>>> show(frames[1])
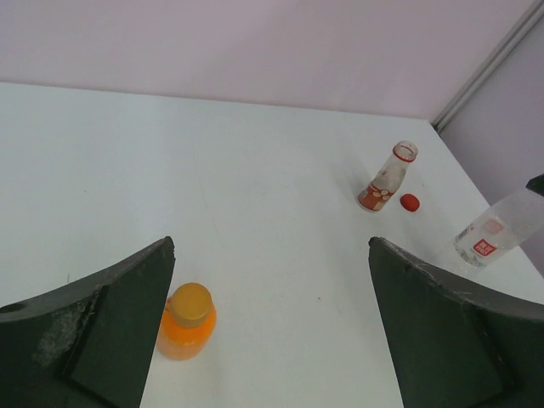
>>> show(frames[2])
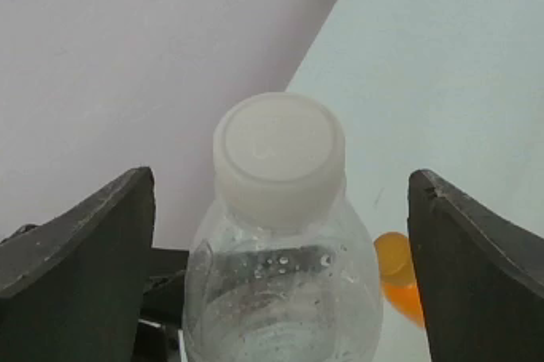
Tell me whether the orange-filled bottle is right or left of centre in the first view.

left

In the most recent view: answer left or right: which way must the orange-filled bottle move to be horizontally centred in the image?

left

